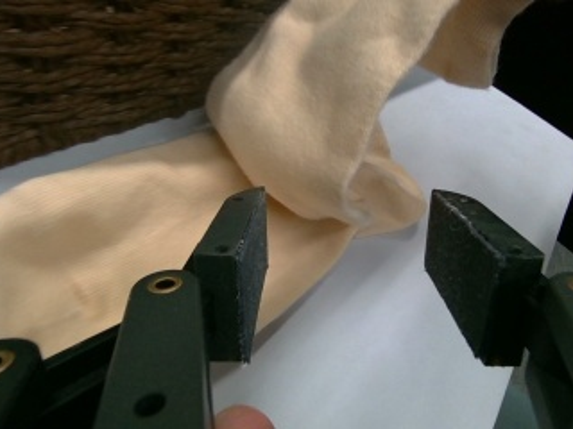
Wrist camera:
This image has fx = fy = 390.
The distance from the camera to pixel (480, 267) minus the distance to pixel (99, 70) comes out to -0.06 meters.
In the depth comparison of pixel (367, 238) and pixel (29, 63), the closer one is pixel (29, 63).
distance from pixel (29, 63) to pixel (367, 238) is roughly 0.14 meters
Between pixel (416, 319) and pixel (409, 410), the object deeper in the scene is pixel (416, 319).
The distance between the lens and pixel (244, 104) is 0.14 meters.
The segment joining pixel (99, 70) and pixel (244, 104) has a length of 0.05 meters.
